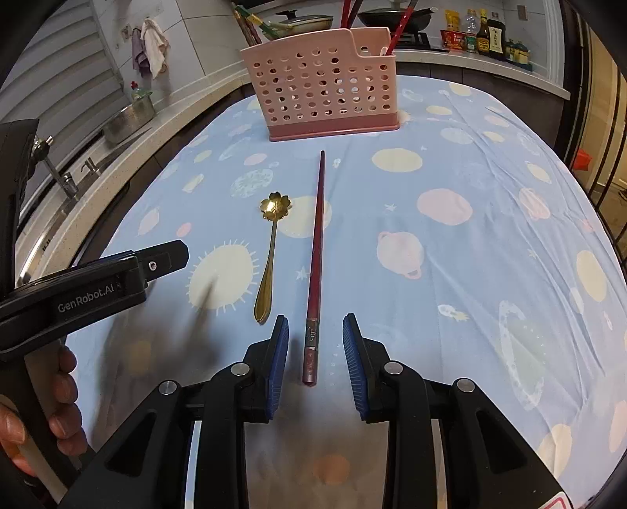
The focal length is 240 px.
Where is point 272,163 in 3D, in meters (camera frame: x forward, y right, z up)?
(0.270, -0.050, 0.119)

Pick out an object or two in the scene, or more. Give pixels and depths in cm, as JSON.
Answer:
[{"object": "gold flower-bowled spoon", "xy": [270, 250], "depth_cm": 18.9}, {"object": "pink perforated utensil holder", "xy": [321, 86], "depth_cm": 23.7}, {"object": "dark red chopstick", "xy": [316, 250], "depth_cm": 17.8}, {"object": "blue planet-print cloth", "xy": [470, 274], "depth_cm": 14.1}]

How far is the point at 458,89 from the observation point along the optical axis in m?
0.346

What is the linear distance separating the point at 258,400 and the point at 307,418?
0.062 metres

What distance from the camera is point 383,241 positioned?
17.2cm

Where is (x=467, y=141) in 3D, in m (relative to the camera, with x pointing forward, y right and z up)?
(0.234, 0.192, 0.153)

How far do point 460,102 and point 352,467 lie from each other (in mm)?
533

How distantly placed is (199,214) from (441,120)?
0.350 meters

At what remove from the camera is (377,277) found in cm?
15.6

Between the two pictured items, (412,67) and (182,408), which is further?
(412,67)

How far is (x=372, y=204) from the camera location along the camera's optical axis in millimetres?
196

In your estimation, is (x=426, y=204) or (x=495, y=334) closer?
(x=495, y=334)

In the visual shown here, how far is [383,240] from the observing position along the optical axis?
17.2cm

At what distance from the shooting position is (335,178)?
0.227 meters

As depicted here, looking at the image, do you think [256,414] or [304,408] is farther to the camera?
[304,408]

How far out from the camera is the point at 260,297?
0.164 metres

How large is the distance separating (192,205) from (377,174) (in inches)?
8.22

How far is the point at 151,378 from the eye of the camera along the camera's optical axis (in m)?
0.140
